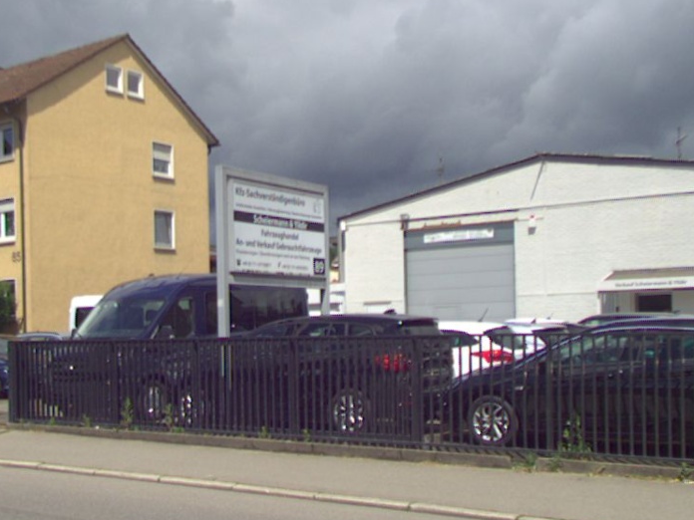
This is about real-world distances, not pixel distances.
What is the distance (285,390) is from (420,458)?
2.08 m

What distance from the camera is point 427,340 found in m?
11.5

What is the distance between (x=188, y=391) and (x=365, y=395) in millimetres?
2430

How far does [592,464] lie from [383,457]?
2345mm

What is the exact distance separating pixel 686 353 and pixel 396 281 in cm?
2513

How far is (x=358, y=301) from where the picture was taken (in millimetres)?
35903

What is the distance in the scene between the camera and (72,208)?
34.3 metres

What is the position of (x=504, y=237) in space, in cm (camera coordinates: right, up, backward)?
(497, 67, -3337)

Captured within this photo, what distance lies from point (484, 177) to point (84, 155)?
45.6 feet

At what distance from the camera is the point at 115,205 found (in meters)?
36.2

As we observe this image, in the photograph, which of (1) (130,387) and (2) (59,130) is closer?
(1) (130,387)

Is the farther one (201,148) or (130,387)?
(201,148)

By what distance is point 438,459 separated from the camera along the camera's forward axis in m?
11.2

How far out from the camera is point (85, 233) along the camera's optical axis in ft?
114

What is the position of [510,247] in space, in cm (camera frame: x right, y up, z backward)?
(517, 36, -3334)

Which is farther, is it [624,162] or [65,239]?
[65,239]

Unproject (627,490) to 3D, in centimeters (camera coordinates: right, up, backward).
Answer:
(252, -205, -934)

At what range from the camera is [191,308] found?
16.8 m

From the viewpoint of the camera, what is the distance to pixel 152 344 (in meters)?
13.4

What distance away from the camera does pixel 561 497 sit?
358 inches

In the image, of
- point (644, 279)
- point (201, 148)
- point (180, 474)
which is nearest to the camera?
point (180, 474)

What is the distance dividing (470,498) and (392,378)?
2.82 m

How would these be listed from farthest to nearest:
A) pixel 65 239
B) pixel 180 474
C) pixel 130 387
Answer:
pixel 65 239
pixel 130 387
pixel 180 474
